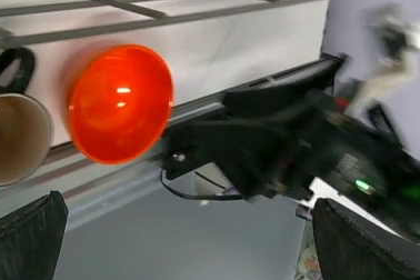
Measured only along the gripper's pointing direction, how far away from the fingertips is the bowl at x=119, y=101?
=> approx. 22.3 centimetres
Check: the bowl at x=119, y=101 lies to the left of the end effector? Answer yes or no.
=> yes
